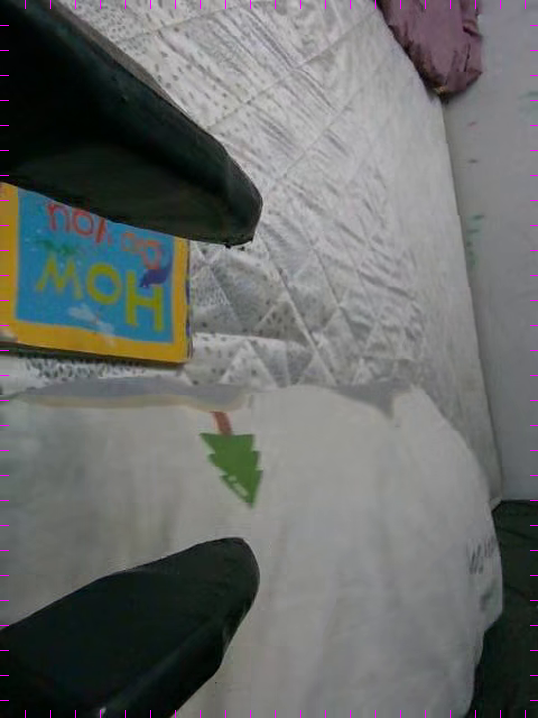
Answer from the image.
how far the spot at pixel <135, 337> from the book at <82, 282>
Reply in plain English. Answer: Straight-line distance, the spot at pixel <135, 337> to the book at <82, 282>: 59 millimeters.
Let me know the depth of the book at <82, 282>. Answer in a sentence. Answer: Seen from the camera, the book at <82, 282> lies at a depth of 343 millimeters.
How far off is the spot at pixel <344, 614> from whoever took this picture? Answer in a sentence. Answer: The spot at pixel <344, 614> lies at roughly 253 millimeters from the camera.
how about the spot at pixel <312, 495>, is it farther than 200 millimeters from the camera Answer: yes
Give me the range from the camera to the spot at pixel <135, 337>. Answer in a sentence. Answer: The distance from the camera to the spot at pixel <135, 337> is 376 millimeters.
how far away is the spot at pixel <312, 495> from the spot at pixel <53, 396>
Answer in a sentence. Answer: The real-world distance between the spot at pixel <53, 396> and the spot at pixel <312, 495> is approximately 162 millimeters.
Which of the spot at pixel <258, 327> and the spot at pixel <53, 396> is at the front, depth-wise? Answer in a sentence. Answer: The nearer to the camera, of the spot at pixel <258, 327> and the spot at pixel <53, 396>, is the spot at pixel <53, 396>.
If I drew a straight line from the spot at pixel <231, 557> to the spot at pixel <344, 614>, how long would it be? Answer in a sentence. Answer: The real-world distance between the spot at pixel <231, 557> and the spot at pixel <344, 614> is approximately 189 millimeters.
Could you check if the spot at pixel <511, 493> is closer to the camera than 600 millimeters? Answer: no
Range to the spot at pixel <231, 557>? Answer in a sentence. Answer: In camera coordinates, the spot at pixel <231, 557> has a depth of 100 millimeters.
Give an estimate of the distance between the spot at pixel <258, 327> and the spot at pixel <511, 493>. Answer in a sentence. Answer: The spot at pixel <258, 327> and the spot at pixel <511, 493> are 1109 millimeters apart.
